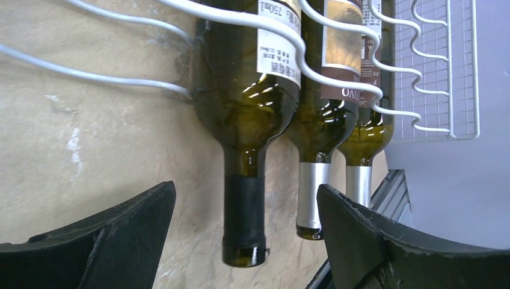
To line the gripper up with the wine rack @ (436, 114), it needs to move 21.0 cm to the right.
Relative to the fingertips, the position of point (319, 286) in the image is lower.
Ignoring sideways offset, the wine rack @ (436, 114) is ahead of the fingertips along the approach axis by 14.2 cm.
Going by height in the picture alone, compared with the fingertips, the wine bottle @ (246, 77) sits higher.
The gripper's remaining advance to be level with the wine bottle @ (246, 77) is 4.8 cm.
